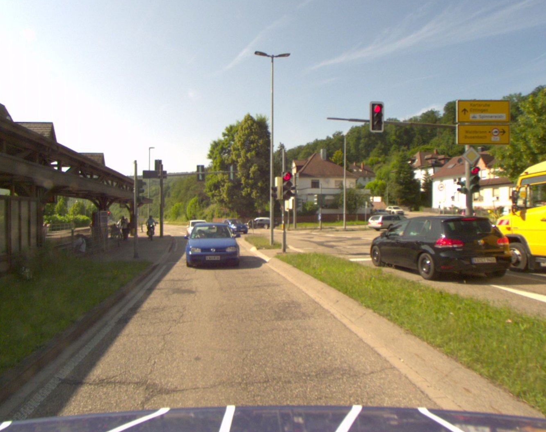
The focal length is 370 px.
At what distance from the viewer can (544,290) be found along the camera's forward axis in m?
8.26

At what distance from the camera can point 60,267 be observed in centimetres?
1043

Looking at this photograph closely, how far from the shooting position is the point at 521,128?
27.6 meters

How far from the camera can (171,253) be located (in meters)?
17.4

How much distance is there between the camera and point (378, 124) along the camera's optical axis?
1698 cm

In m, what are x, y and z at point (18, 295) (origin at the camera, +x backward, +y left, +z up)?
(-7.21, 5.36, -1.65)

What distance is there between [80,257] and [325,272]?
1021cm

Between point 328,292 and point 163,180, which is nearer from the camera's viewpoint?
point 328,292

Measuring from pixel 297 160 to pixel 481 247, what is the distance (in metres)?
59.4

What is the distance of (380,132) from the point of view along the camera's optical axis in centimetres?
1696

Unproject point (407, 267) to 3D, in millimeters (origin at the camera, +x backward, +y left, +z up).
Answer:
(-9439, -3157, -1238)

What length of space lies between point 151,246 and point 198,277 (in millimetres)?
11783

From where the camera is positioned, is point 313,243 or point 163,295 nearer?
point 163,295

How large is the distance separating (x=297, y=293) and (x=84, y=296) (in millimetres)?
4474

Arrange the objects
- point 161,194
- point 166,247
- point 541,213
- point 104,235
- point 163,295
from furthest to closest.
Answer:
1. point 161,194
2. point 166,247
3. point 104,235
4. point 541,213
5. point 163,295

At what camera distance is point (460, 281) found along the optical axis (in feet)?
30.8

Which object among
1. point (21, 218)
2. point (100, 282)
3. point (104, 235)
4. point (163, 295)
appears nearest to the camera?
point (163, 295)

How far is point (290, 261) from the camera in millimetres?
12002

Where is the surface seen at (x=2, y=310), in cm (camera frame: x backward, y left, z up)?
(-618, 490, -169)

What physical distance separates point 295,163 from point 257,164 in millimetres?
12863

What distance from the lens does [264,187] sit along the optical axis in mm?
54694

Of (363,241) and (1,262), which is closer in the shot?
(1,262)

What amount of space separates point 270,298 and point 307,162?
60324 mm
